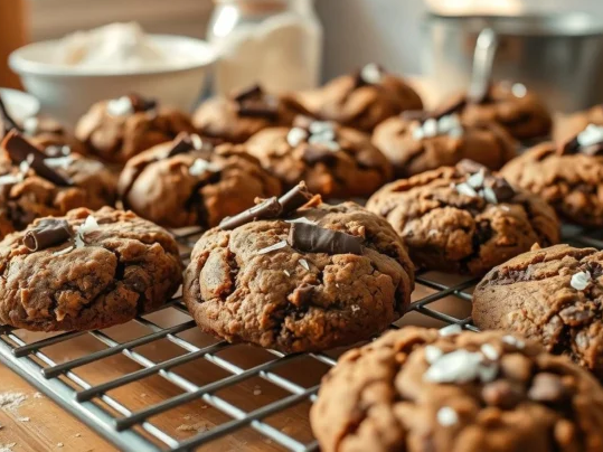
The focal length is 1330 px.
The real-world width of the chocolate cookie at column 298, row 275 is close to 65 mm.
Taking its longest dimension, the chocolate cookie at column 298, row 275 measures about 93 mm.
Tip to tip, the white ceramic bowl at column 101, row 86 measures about 116 mm.
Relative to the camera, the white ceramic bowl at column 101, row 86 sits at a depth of 828 mm.
